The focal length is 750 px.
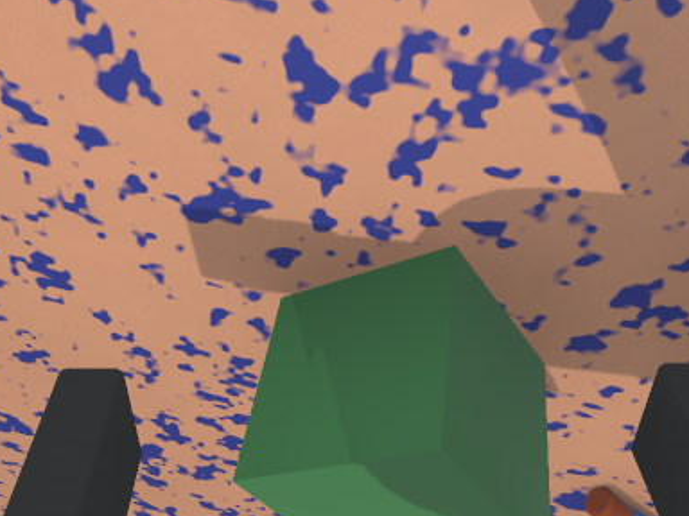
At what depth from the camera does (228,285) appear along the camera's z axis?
6.79 inches

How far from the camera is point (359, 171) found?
13.9 cm

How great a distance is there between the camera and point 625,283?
0.497 ft

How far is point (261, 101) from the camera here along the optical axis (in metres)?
0.130

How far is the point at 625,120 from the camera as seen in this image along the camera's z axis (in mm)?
122

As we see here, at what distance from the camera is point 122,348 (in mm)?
201

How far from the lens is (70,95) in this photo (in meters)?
0.136

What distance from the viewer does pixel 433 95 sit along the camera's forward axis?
12.4 cm
